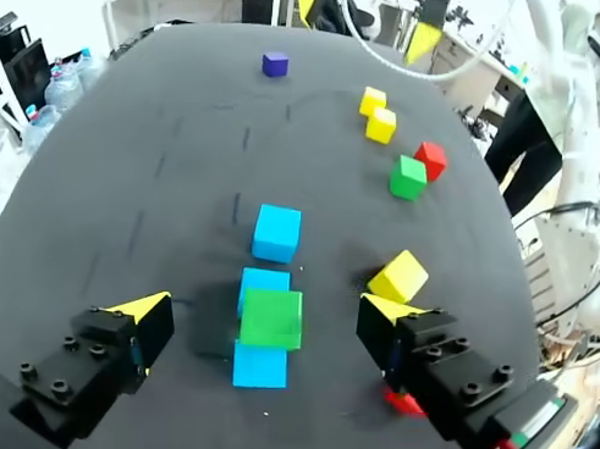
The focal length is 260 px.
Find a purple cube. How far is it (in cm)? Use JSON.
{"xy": [275, 62], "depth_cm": 34.4}
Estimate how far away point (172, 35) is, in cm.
47.6
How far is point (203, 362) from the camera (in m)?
0.150
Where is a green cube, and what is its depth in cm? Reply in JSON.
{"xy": [270, 312], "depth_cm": 12.2}
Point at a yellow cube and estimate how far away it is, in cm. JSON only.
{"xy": [401, 280], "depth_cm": 16.3}
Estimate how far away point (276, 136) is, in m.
0.282
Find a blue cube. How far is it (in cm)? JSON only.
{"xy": [275, 237], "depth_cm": 17.8}
